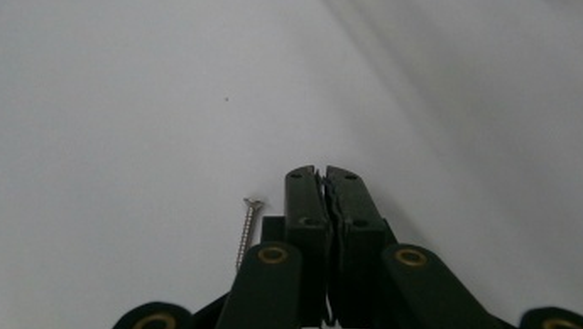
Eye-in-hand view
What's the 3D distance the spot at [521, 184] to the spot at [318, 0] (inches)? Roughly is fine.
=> Straight line: 4 in.
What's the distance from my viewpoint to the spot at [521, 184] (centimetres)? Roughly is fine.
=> 12 cm from the camera.
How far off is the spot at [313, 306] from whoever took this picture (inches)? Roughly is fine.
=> Somewhere near 3 in.
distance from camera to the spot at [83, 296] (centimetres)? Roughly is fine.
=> 12 cm.
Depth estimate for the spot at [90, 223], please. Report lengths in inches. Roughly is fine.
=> Approximately 5 in.
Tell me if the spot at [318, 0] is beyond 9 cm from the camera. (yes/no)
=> yes
